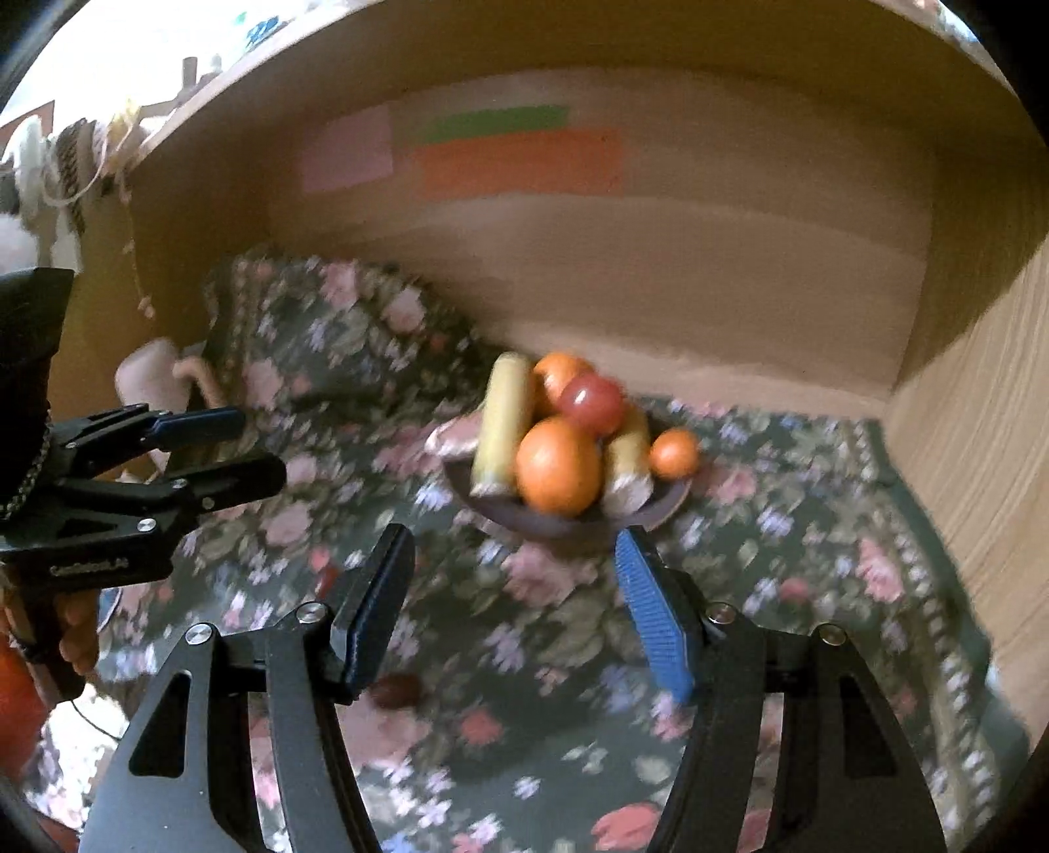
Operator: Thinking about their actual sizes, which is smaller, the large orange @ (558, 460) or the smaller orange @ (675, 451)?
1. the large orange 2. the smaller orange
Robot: 2.
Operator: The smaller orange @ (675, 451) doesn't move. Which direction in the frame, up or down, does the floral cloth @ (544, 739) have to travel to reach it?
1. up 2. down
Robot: 1.
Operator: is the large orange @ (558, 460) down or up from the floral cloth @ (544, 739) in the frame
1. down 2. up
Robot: 2.
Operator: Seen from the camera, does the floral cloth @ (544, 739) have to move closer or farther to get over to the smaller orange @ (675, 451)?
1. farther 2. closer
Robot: 1.
